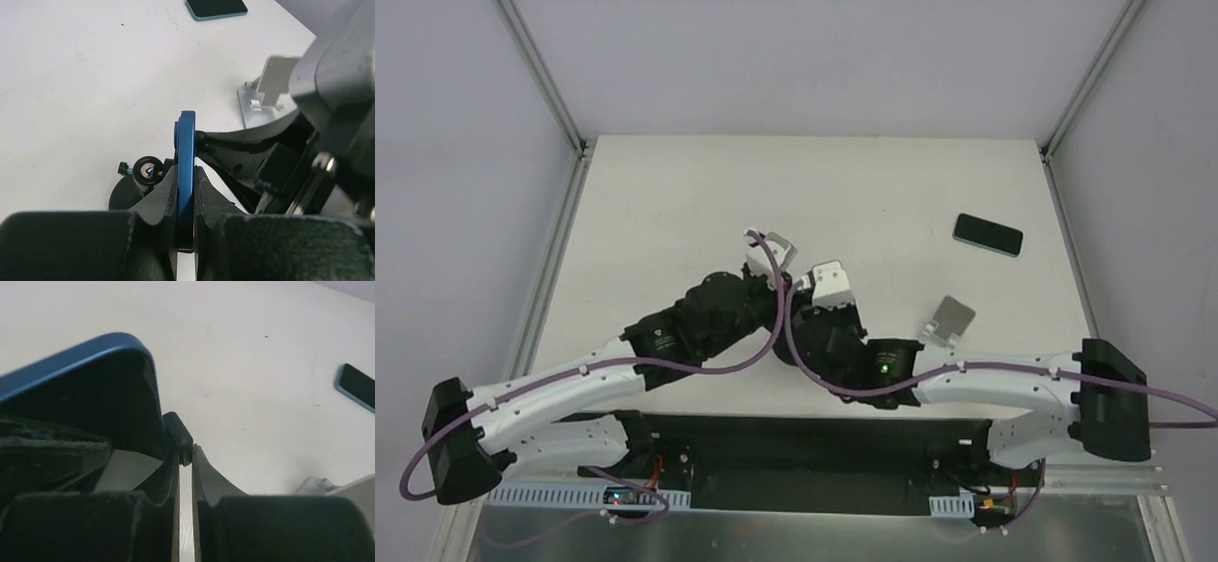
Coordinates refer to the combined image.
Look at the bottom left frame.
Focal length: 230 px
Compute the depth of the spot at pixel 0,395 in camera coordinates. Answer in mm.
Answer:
Approx. 63 mm
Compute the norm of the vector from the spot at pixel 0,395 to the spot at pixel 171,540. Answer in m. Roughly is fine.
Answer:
Approx. 0.06 m
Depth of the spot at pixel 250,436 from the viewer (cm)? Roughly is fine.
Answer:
Approx. 36 cm
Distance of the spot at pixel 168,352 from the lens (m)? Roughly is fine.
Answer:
Approx. 0.39 m
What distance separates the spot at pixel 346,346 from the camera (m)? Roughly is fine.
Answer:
Approx. 0.50 m
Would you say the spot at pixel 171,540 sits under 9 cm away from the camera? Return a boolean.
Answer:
True
